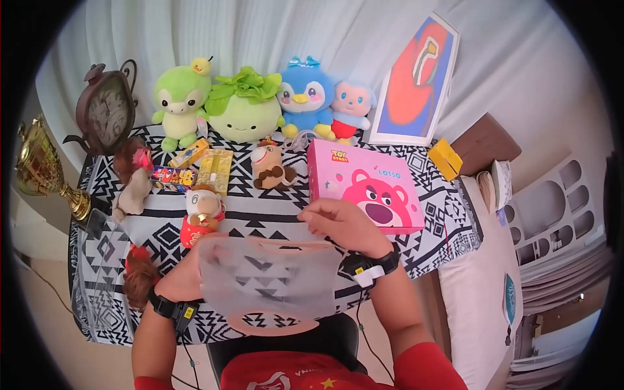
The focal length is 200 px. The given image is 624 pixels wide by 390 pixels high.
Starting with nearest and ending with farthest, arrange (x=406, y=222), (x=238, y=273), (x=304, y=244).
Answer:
(x=238, y=273) < (x=304, y=244) < (x=406, y=222)

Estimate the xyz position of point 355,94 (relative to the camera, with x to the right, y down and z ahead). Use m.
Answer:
(0.117, -0.305, 0.499)

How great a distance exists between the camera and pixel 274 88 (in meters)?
0.351

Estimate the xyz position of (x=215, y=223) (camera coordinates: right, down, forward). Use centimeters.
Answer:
(-19.3, 4.0, 35.3)

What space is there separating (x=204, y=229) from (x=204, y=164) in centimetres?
16.8

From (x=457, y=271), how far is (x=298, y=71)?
1.311 meters

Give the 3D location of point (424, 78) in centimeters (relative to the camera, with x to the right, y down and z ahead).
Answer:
(42.1, -47.5, 57.2)

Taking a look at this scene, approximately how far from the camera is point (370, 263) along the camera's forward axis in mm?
307

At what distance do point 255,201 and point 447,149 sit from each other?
2.957ft

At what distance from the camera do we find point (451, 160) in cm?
79.5

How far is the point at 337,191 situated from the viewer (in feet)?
1.460

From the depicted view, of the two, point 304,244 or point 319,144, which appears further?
point 319,144

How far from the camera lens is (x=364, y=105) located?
0.530 m

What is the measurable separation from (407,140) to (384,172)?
0.337 meters

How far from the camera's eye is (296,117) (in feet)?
1.670

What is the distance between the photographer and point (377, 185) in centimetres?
50.0

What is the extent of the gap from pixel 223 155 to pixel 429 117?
0.812 meters

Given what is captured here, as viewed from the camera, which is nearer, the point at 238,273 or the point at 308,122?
the point at 238,273

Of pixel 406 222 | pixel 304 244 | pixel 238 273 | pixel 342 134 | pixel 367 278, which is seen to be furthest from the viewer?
pixel 342 134

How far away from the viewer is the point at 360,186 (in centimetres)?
47.9

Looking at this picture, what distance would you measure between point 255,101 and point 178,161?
23.4cm

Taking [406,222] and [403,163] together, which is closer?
[406,222]

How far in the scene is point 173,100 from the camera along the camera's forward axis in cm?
30.1
